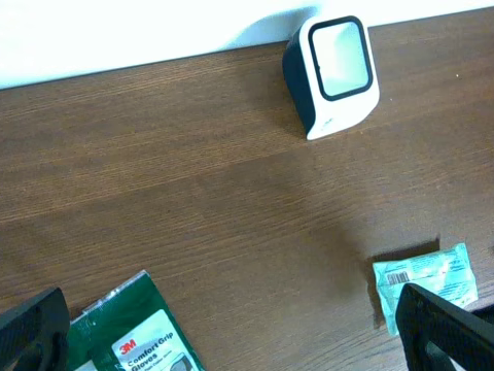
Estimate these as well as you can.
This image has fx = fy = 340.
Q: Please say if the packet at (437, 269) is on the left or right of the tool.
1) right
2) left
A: 1) right
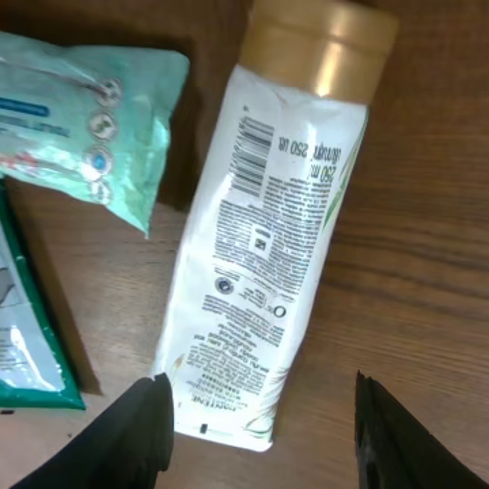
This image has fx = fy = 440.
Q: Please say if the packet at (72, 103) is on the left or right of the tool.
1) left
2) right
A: 1) left
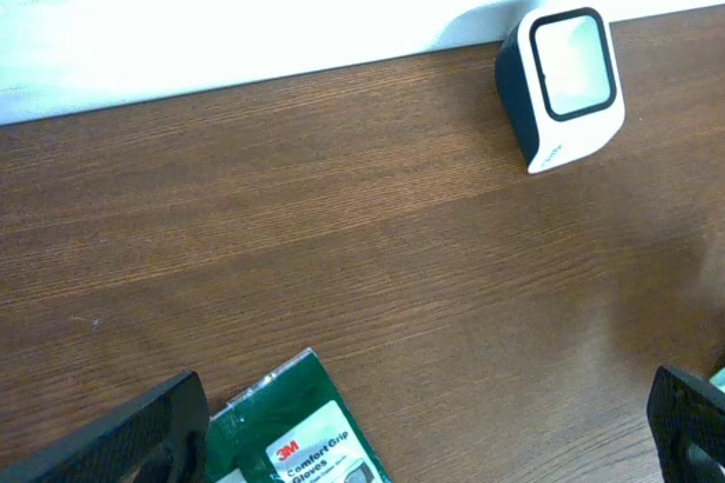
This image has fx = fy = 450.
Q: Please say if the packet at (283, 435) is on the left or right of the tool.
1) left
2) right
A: 1) left
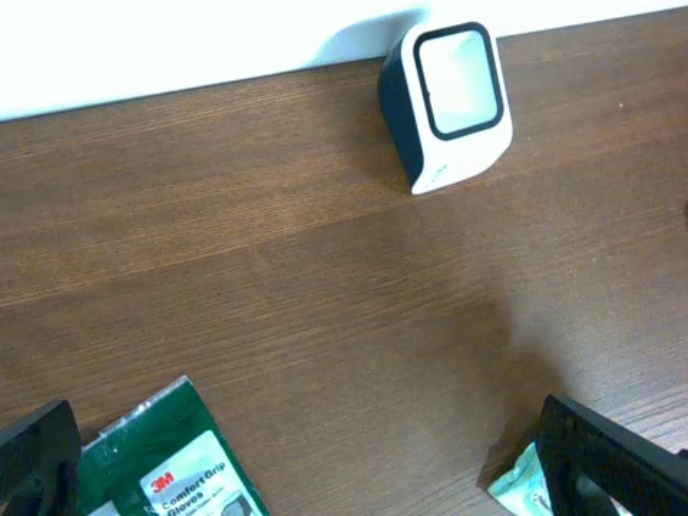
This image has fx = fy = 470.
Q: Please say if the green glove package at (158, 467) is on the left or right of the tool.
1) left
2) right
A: 1) left
